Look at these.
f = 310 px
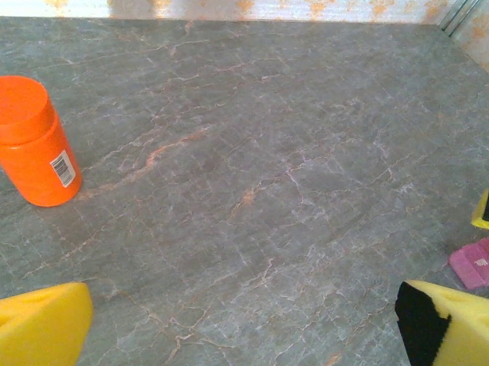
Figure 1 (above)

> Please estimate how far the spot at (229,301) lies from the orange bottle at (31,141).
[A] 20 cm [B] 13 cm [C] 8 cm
A
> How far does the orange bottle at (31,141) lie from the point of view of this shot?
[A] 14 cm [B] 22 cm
B
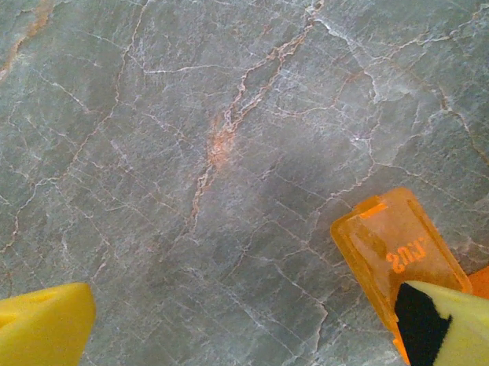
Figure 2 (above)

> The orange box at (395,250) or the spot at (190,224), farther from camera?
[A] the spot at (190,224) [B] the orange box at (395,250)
A
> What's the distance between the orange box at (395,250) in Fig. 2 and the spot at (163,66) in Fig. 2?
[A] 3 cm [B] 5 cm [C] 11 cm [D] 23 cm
C
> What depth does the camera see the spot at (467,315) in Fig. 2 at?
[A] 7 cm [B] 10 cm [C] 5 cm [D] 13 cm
A
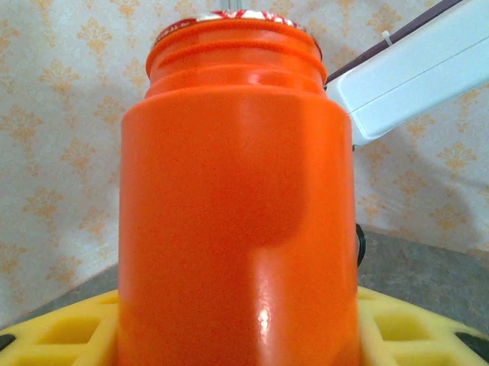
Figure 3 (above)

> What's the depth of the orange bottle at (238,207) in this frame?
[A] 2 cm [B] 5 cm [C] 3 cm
B
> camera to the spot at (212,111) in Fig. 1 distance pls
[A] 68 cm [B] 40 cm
B
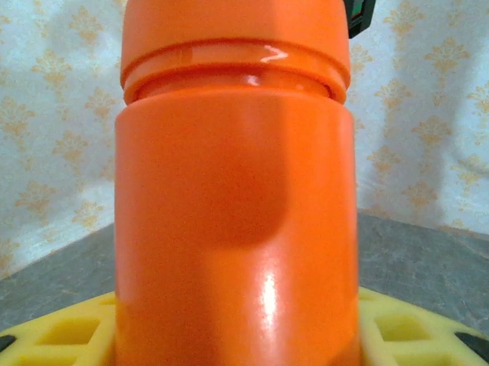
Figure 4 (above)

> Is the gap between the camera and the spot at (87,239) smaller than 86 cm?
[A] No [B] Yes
B
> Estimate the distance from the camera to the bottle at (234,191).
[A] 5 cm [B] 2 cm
A
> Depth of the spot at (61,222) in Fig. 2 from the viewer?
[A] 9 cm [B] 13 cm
B
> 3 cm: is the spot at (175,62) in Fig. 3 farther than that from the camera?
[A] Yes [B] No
A
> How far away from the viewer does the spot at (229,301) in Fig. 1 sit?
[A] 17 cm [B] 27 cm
B
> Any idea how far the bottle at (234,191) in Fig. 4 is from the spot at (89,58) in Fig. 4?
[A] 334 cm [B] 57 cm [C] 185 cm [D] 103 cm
B
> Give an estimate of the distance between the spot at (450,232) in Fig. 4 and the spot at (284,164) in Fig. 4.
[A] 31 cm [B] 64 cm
B
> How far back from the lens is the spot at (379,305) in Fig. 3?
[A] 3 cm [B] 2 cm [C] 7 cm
C
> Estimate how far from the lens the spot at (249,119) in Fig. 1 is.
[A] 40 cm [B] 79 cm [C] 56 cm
A
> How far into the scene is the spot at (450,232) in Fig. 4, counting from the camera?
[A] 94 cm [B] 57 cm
B
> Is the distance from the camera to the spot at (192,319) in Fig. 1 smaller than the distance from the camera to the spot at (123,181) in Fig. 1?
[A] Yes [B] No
A
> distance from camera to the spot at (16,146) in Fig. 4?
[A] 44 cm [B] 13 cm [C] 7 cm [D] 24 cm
A
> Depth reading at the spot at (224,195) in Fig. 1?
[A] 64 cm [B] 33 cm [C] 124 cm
B
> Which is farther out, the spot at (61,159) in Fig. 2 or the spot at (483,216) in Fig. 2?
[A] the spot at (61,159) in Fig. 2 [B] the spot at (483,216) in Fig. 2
A
